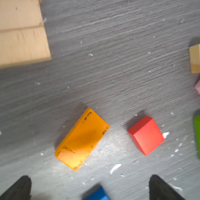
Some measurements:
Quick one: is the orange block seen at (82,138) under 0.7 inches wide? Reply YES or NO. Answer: NO
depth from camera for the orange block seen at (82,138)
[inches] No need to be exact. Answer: Approx. 5 inches
